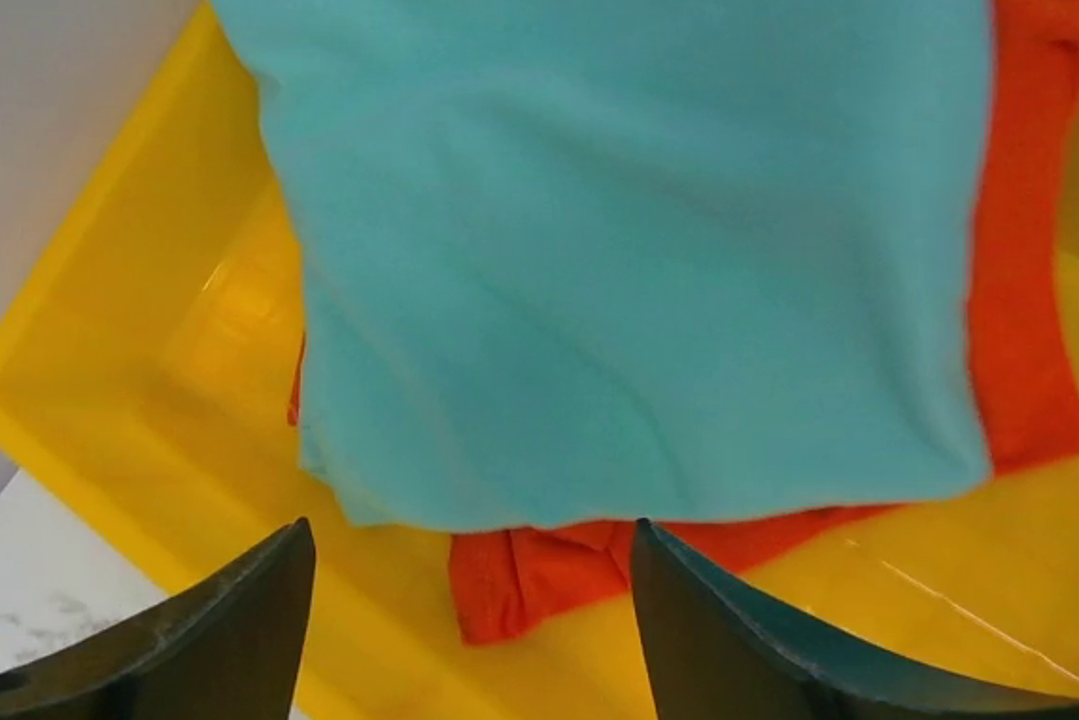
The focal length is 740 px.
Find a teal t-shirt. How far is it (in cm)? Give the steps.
Location: (632, 231)
Opposite edges: (305, 257), (968, 257)
Size in pixels = 968 - 305 = 663 px
Real size: about 18.1 cm
Depth = focal length * real size / size in pixels = 740 * 18.1 / 663 = 20.2 cm
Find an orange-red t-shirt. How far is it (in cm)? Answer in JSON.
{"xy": [541, 567], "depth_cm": 22.8}
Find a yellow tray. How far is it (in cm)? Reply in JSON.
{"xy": [161, 418], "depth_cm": 27.2}
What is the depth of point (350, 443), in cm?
23.2
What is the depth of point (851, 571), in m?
0.222
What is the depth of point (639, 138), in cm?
19.4
